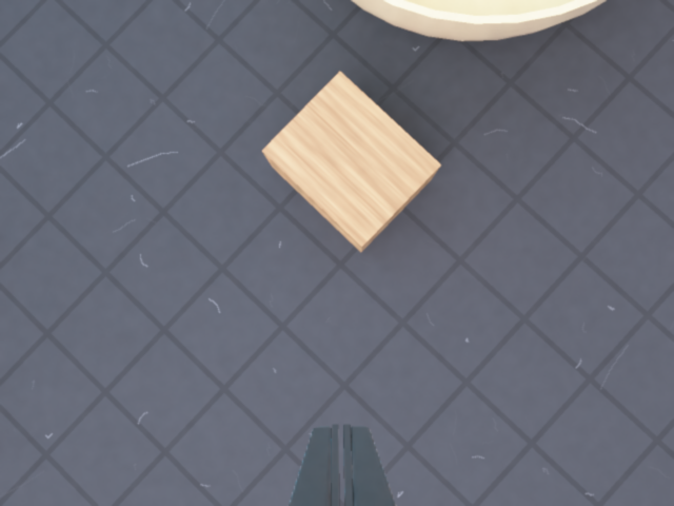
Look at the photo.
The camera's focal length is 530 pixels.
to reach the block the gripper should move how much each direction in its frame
0.006 meters right; 0.032 meters up; 0.138 meters forward
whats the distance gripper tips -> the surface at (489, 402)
~0.158 meters
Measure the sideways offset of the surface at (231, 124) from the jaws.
0.054 meters left
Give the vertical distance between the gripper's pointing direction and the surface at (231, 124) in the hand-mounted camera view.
0.042 meters up
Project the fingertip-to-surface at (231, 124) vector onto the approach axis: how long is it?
~0.179 meters
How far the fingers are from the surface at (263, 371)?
~0.147 meters
